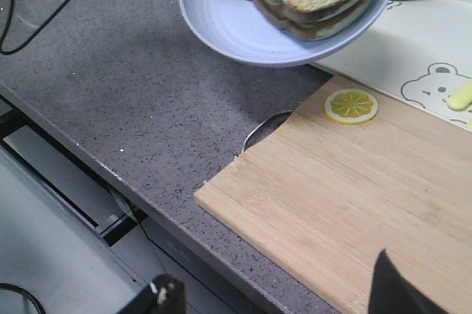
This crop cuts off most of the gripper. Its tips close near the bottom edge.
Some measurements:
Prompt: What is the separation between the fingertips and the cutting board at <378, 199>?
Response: approx. 11.3 inches

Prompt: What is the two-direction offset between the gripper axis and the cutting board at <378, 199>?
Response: 3.9 inches to the right, 2.9 inches down

